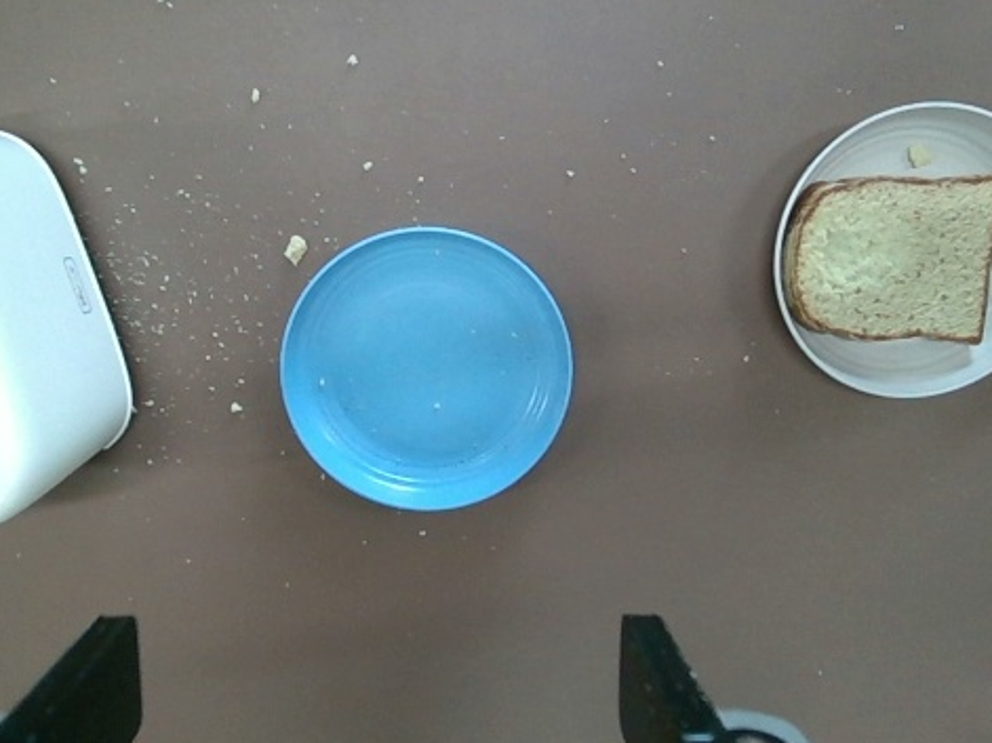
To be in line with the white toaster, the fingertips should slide 221mm to the left.
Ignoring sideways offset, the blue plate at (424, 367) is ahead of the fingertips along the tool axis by 408mm.
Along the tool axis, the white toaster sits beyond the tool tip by 282mm.
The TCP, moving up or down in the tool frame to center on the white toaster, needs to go 53mm up.
